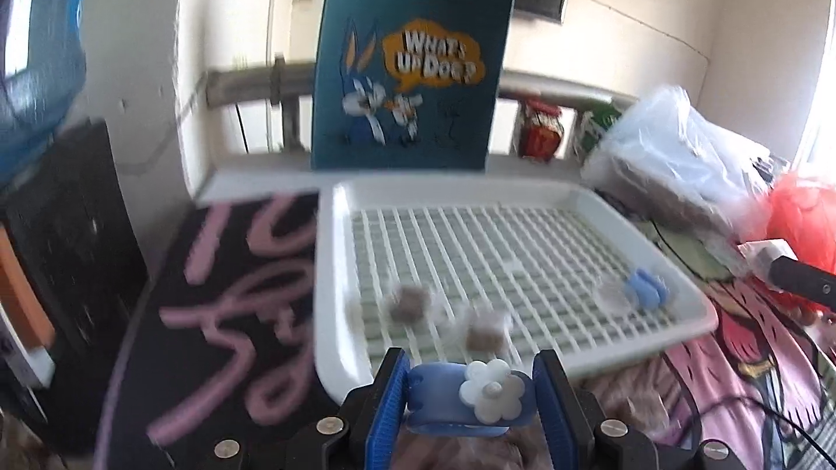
**I'm wondering whether the white flower at 490,388 is less wide than 5 centimetres.**
Yes

**What's the distance between the white flower at 490,388 and the white slotted tray at 529,249 in centimeters? Tell me briefly.**
Estimated: 24.5 centimetres.

**I want to know how far the white flower at 490,388 is from the camera. (in centimeters) Answer in a sentence.**
It's roughly 10.4 centimetres from the lens.

